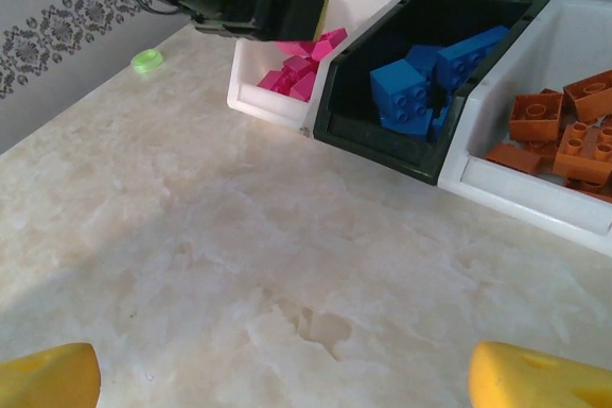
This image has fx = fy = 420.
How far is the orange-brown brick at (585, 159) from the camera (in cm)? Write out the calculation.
Physical size ≈ 3.8 cm
Edges: (581, 180), (593, 126)
Apparent size = sqrt((593 - 581)^2 + (180 - 126)^2) = 55 px
Depth = focal length * physical size / apparent size = 420 * 3.8 / 55 = 29.0 cm
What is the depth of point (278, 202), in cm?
37.5
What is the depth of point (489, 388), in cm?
8.6
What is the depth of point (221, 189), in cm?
40.4
